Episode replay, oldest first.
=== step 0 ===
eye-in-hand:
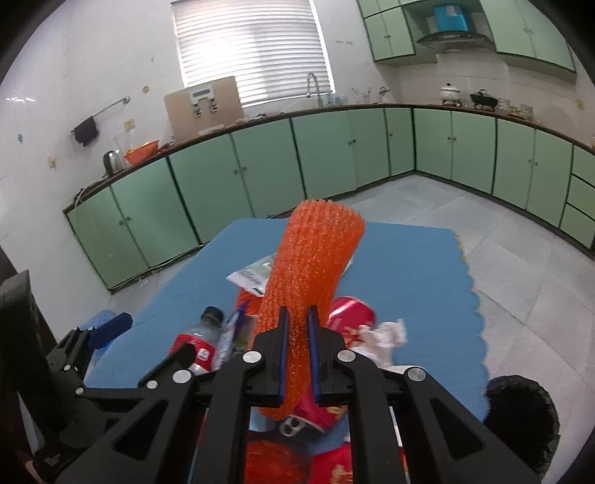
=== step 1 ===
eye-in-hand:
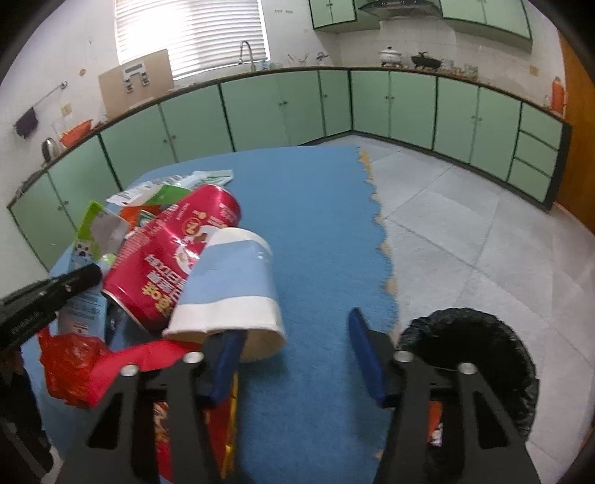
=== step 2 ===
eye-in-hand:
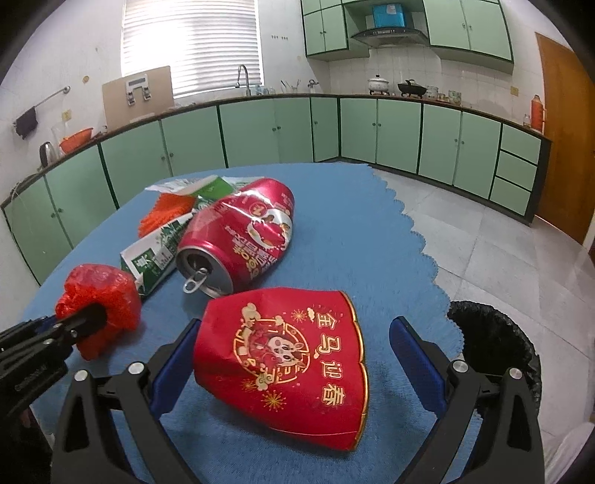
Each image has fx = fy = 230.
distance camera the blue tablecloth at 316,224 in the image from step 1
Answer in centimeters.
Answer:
21.2
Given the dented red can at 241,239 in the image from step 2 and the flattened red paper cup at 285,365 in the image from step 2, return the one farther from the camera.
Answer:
dented red can
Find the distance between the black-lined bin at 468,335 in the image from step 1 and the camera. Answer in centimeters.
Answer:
32.9
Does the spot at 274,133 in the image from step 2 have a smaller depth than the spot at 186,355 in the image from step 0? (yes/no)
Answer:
no
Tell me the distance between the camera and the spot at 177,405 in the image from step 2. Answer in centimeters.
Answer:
9.9
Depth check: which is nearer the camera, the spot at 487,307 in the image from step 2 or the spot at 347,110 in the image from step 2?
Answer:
spot at 487,307 in the image from step 2
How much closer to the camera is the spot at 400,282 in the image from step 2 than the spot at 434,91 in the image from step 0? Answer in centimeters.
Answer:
161.1
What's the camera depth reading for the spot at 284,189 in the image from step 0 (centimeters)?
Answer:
164.8
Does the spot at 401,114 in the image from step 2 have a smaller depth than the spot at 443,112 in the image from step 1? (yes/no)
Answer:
no
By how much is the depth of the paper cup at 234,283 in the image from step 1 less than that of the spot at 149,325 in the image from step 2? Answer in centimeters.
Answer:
3.3
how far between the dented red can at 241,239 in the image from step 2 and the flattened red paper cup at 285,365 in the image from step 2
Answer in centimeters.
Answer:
11.7
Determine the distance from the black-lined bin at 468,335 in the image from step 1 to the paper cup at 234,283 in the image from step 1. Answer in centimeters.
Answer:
44.4
